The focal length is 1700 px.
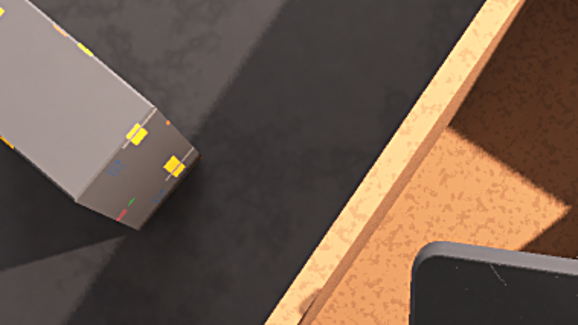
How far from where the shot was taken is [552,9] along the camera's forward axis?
709mm

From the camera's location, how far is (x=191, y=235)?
710mm

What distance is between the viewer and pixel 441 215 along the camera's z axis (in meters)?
0.70

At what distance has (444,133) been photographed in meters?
0.71

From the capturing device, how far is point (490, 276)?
1.774ft

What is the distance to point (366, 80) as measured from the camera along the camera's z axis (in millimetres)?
713
